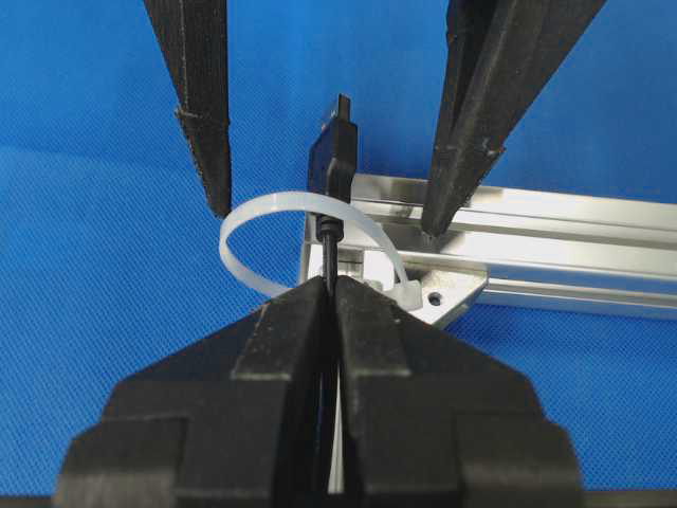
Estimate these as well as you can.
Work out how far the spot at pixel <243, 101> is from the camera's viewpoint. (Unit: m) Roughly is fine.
About 0.27 metres from the camera.
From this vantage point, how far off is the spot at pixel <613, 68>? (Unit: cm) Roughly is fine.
I'd estimate 30 centimetres.
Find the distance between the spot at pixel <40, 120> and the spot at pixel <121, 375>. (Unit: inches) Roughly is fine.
Around 4 inches.
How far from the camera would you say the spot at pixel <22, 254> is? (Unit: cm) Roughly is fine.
Its depth is about 23 centimetres.
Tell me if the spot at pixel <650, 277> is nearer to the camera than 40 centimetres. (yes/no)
Yes
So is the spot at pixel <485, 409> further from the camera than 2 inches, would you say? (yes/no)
Yes
